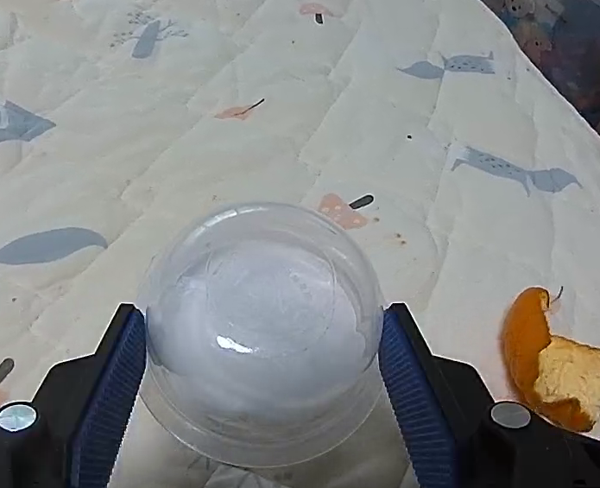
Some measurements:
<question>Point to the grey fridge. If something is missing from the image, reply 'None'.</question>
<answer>None</answer>
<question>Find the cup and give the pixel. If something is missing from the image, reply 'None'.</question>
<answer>(x=265, y=364)</answer>
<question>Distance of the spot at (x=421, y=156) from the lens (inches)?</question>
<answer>~11.5 inches</answer>
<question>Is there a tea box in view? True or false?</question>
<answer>false</answer>
